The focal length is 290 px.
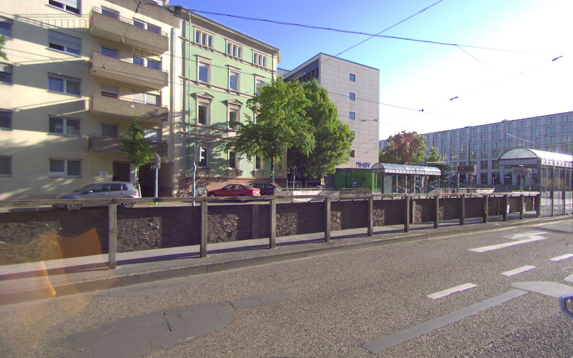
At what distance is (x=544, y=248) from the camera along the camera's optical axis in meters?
6.71

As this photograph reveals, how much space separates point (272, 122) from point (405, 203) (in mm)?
16580

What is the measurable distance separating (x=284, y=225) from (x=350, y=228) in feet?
9.19

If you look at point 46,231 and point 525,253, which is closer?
point 46,231

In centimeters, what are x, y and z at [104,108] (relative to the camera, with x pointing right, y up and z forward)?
(-1298, 493, 2067)

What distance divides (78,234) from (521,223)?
43.0 ft

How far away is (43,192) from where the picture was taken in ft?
64.2

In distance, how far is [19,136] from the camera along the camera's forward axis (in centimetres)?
1869

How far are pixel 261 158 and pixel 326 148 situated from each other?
8161 millimetres

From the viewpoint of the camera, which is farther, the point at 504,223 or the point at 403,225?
the point at 504,223

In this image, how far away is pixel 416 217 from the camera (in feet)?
28.4

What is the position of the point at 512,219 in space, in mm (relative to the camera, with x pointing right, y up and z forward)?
(8263, -1341, 10828)

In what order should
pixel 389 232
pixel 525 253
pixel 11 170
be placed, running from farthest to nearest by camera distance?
1. pixel 11 170
2. pixel 389 232
3. pixel 525 253

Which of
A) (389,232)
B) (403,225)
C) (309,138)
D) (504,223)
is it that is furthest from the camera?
(309,138)

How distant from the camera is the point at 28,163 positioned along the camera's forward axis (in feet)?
62.4

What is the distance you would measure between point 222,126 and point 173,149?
18.5 feet

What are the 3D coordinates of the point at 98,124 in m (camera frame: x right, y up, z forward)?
(-14.17, 4.06, 21.95)

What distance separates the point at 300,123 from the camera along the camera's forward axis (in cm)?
2724

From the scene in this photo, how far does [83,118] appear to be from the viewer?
69.1ft

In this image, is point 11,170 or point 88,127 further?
point 88,127

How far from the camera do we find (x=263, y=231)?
20.0 ft

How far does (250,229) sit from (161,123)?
873 inches

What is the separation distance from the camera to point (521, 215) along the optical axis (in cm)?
1197
